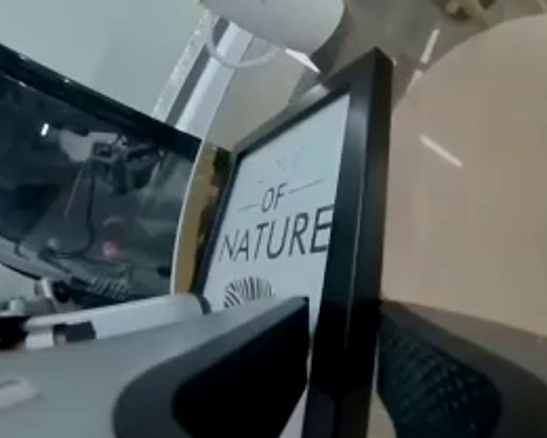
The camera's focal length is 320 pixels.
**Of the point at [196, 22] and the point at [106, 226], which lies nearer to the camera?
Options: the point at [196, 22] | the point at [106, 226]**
the point at [106, 226]

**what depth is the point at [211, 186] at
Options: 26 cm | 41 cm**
41 cm

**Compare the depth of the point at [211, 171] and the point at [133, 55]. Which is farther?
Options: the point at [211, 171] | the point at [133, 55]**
the point at [133, 55]

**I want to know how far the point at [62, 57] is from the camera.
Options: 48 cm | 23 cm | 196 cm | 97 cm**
97 cm

